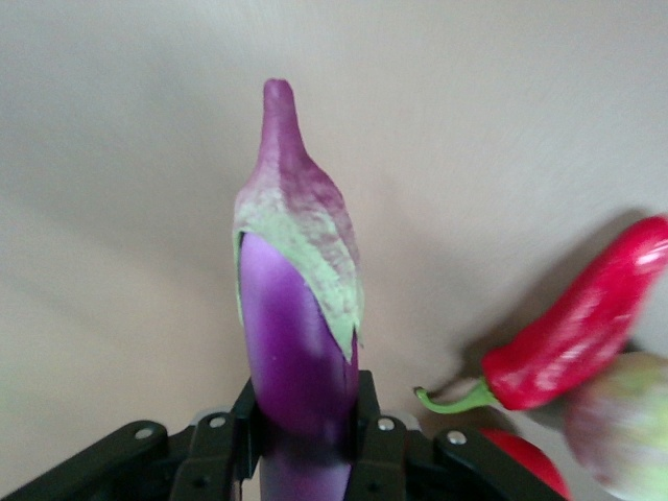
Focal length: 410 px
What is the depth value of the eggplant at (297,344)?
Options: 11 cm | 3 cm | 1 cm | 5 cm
11 cm
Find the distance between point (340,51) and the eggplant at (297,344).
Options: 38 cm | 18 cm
18 cm
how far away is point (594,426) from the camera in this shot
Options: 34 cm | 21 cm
21 cm
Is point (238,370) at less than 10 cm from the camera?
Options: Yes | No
No
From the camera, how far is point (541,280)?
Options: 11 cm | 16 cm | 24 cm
24 cm
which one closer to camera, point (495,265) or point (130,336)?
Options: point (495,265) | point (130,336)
point (495,265)
